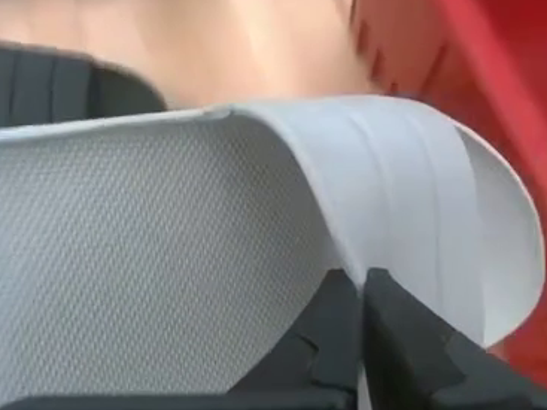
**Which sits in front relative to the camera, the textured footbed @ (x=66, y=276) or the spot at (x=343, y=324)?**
The spot at (x=343, y=324).

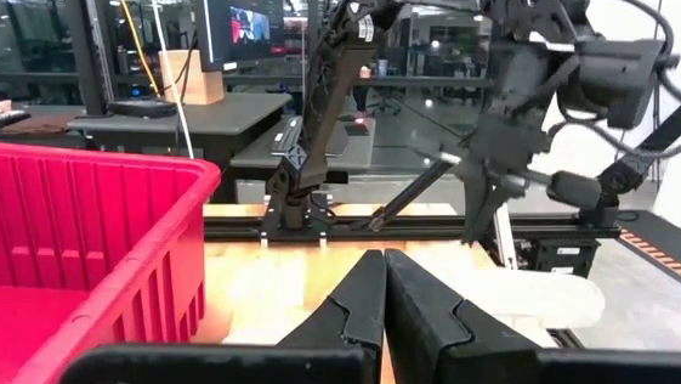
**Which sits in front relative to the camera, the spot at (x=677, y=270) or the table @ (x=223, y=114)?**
The table @ (x=223, y=114).

